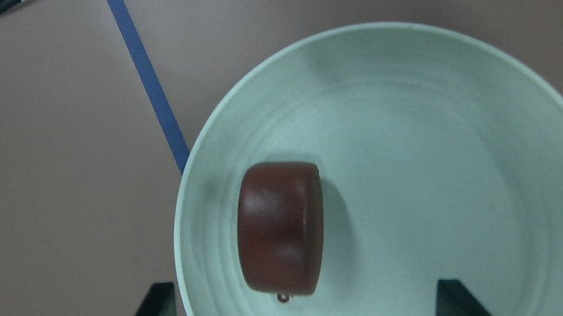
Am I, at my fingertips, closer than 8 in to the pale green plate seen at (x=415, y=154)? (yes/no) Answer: Yes.
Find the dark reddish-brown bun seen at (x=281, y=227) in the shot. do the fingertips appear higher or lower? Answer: Lower.
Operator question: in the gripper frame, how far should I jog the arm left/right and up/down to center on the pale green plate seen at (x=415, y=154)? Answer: 2.4 in to the right, 1.7 in up.
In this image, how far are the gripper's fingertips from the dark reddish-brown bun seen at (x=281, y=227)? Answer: 1.3 in.
